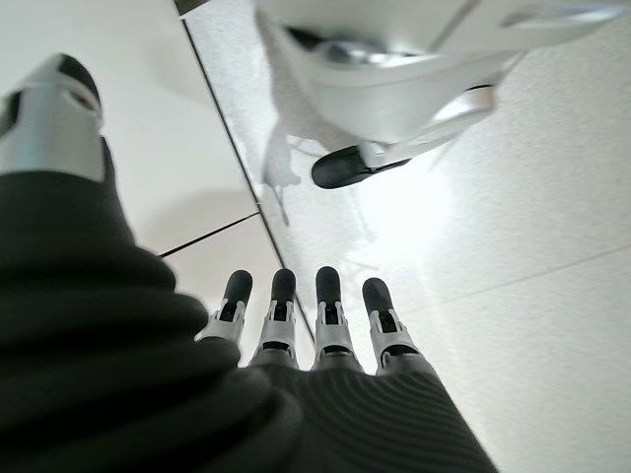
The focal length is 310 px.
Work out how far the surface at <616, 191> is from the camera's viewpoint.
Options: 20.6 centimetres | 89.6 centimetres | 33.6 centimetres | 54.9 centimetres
54.9 centimetres
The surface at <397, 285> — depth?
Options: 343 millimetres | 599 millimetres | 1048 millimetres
599 millimetres
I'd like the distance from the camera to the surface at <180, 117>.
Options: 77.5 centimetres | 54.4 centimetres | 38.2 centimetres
38.2 centimetres
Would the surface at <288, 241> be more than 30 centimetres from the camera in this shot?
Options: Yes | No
Yes
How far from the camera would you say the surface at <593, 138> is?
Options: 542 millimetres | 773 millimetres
542 millimetres
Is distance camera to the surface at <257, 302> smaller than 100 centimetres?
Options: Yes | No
Yes
